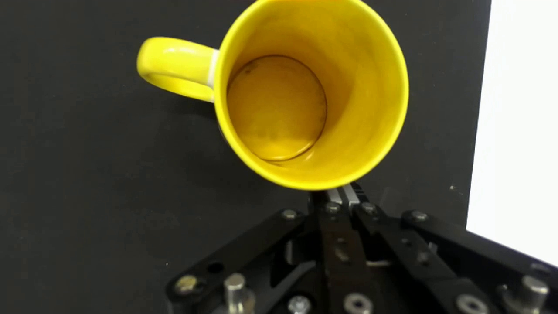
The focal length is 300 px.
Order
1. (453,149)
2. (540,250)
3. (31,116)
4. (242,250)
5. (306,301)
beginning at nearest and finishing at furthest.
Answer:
1. (306,301)
2. (242,250)
3. (31,116)
4. (453,149)
5. (540,250)

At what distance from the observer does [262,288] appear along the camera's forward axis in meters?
0.101

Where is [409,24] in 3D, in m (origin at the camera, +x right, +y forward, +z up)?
(0.104, 0.231, 0.102)

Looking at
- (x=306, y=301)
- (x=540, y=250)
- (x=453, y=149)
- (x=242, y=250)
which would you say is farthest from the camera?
(x=540, y=250)

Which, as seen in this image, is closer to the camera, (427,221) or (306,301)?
(306,301)

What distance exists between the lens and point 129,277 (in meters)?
0.203

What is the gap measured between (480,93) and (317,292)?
245 millimetres

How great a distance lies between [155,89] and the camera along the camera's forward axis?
199 millimetres

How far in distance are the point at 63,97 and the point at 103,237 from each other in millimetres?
94

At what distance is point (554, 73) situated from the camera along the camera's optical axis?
260 millimetres

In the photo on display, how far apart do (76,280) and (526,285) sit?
9.26 inches

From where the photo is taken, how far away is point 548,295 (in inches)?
3.28

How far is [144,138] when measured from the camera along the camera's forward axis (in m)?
0.199

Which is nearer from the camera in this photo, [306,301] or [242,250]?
[306,301]

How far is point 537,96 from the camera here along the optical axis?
0.846ft

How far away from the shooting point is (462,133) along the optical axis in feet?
0.806

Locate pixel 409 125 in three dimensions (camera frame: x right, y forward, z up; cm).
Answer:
(10.7, 23.6, 2.4)

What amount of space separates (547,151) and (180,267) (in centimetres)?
32.2

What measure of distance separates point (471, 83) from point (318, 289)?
9.44 inches

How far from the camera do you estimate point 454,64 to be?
0.240m

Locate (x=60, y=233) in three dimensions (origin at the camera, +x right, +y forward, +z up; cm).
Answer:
(-13.9, 19.3, -5.0)

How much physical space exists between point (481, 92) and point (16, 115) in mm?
337
